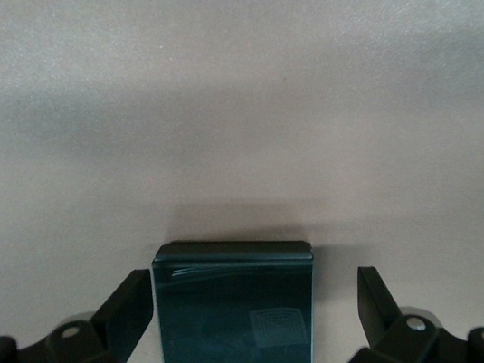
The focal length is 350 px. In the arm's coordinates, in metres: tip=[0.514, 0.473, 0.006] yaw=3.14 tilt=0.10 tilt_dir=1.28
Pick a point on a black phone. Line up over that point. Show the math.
Black phone: at (232, 303)
Spot straight below the gripper: (255, 274)
Offset right in the picture ≈ -0.009 m
Offset up in the picture ≈ -0.006 m
Picture right, in the arm's axes = (cos(yaw), sin(yaw)) = (cos(3.14), sin(3.14)) = (-1.000, 0.002)
Picture up, in the arm's axes = (-sin(yaw), cos(yaw)) = (-0.002, -1.000)
Move = offset right × picture right + offset up × picture up = -0.009 × (-1.000, 0.002) + (-0.006) × (-0.002, -1.000) = (0.009, 0.006) m
New position = tip + move = (0.514, 0.473) + (0.009, 0.006) = (0.523, 0.479) m
Length of the move = √(0.009² + 0.006²) = 0.011 m
Lined up before the move (within 0.02 m)? 0.011 < 0.02, so yes
